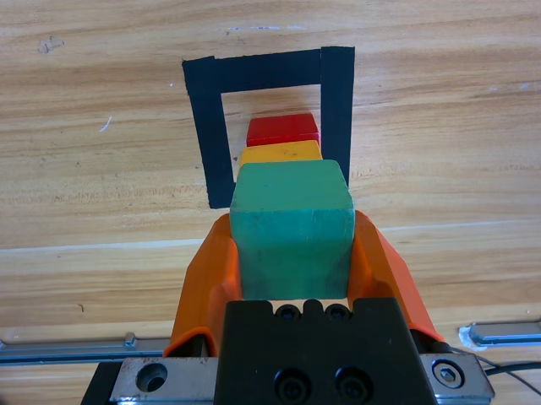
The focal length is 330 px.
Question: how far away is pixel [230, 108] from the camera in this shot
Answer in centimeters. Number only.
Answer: 21.2

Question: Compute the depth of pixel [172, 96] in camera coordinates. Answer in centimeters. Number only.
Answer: 20.9

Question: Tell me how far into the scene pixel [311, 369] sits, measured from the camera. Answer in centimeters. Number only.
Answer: 6.4

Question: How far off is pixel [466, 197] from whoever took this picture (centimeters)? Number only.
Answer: 24.1

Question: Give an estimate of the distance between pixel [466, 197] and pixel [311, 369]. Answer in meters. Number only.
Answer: 0.226

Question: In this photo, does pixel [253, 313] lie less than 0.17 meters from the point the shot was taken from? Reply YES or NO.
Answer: YES

